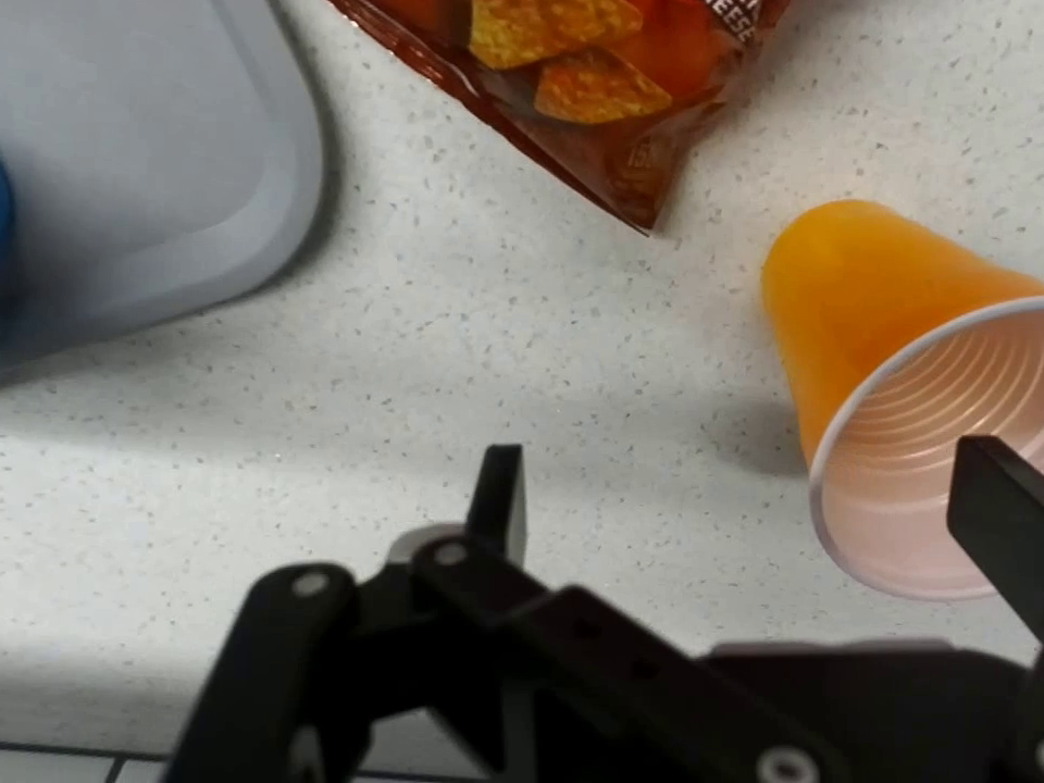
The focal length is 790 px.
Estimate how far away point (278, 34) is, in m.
0.226
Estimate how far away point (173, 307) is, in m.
0.268
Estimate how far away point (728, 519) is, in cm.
35.6
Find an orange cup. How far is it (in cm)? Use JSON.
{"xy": [1029, 365], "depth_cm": 22.9}
